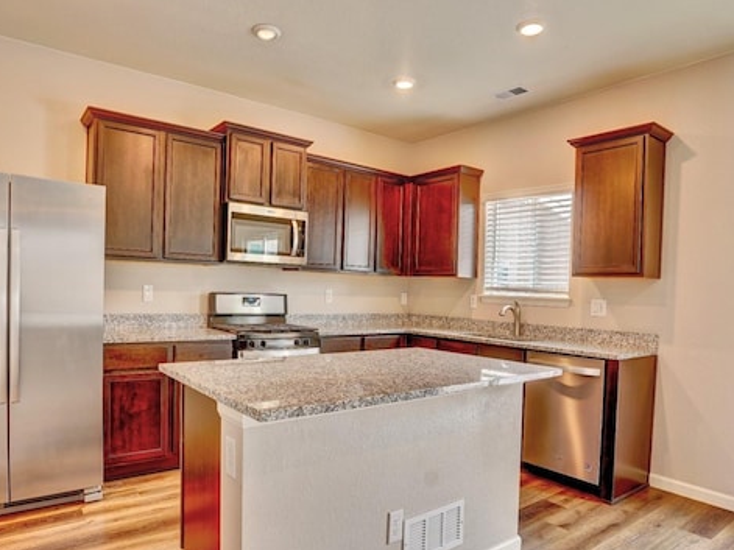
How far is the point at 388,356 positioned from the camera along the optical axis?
2.55m

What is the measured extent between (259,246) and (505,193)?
220cm

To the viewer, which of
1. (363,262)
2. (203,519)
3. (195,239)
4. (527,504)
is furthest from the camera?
(363,262)

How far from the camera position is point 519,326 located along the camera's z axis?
438 centimetres

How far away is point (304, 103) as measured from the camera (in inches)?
176

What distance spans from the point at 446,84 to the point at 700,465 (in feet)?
10.2

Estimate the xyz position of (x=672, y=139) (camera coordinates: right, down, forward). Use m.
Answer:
(2.03, -0.89, 3.64)

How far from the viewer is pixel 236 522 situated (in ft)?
5.24

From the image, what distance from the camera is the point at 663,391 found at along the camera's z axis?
11.7ft

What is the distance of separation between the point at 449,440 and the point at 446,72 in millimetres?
2651

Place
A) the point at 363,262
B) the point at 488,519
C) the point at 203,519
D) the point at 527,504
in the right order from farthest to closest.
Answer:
the point at 363,262 → the point at 527,504 → the point at 488,519 → the point at 203,519

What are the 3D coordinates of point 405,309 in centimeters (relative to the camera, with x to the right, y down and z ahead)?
(41, 38, 559)

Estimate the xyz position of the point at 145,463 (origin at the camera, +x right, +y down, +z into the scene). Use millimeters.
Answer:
(-1471, 1252, 3270)

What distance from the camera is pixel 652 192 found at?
3530 millimetres

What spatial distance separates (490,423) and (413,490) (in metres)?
0.53

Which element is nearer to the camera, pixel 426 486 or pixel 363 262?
pixel 426 486

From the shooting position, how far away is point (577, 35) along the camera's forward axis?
3.21 m

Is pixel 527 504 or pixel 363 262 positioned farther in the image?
pixel 363 262

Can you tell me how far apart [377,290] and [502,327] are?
1.37 metres

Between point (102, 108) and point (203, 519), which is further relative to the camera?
point (102, 108)

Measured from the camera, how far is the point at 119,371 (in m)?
3.18

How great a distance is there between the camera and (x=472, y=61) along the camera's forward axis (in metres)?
3.58

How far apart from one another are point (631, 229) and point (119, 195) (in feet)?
11.2
